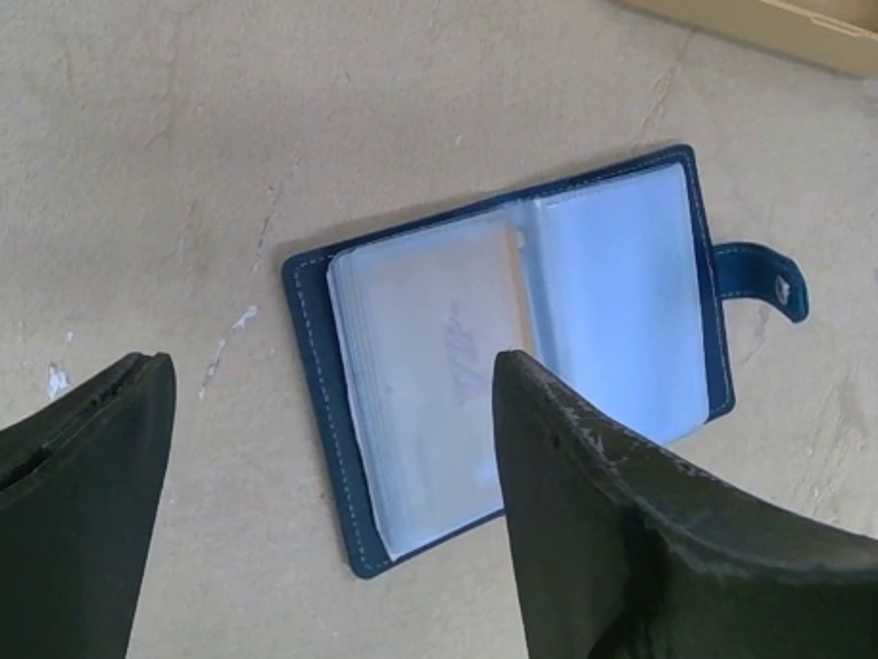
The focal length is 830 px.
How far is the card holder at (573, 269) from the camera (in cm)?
26.9
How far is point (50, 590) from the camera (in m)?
0.09
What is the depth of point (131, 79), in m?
0.22
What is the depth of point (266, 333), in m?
0.24
